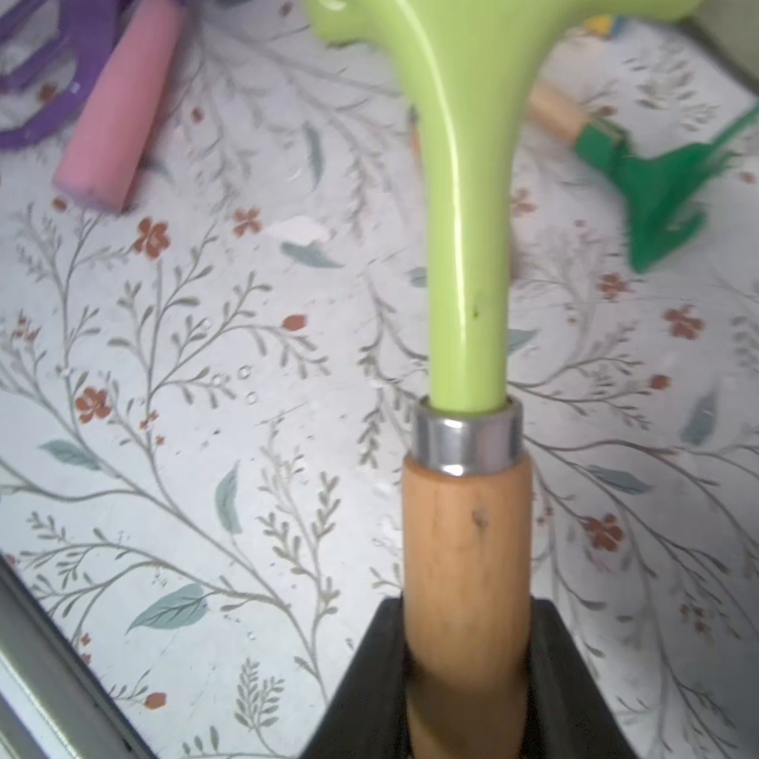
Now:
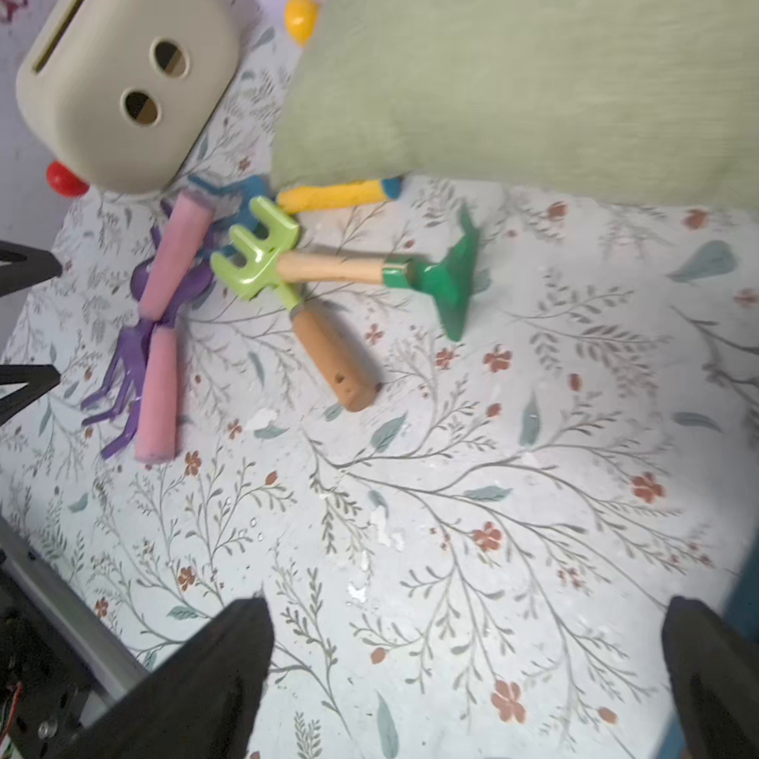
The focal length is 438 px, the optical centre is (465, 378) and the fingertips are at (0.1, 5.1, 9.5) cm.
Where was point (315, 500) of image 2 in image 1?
[360, 384]
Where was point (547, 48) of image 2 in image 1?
out of view
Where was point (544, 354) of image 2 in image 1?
[743, 346]
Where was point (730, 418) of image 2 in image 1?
out of view
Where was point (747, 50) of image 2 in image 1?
out of view
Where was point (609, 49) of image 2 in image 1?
out of view
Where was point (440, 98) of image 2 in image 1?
out of view
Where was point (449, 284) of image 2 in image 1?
[656, 197]
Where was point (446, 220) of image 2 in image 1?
[668, 110]
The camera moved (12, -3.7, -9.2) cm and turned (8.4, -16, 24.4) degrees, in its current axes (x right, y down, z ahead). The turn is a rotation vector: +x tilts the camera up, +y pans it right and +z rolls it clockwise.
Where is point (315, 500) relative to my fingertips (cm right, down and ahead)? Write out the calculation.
Same point in image 1: (360, 384)
Lens distortion: small
With the camera's turn undone = (360, 384) rotated by (-8.4, 16, -24.4) degrees = (505, 464)
Shift in x = 505 − 315 = 190 px
Pixels from centre = 505 − 465 = 40 px
Depth = (focal length × move right − pixels from centre × move ahead) ÷ shift = (438 × 12 − 40 × (-9.2)) ÷ 190 = (5256 − (-368)) ÷ 190 = 5624 ÷ 190 = 29.6 cm
Right of the camera ≈ -10.2 cm
Down from the camera ≈ 7.8 cm
From the fingertips = (right, down, depth) − fingertips = (-10.2, 7.8, 29.6) − (0.1, 5.1, 9.5) = (-10.3, 2.7, 20.1) cm
Would closing now pinch that exact spot? no
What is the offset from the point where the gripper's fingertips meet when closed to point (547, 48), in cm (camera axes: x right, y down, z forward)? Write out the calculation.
Same point in image 1: out of view, so can't triangulate
Estimated depth ≈ 17.2 cm
Right of the camera ≈ 3.2 cm
Down from the camera ≈ -12.1 cm
From the fingertips = (right, down, depth) − fingertips = (3.2, -12.1, 17.2) − (0.1, 5.1, 9.5) = (3.1, -17.2, 7.7) cm
Would closing now pinch that exact spot? no
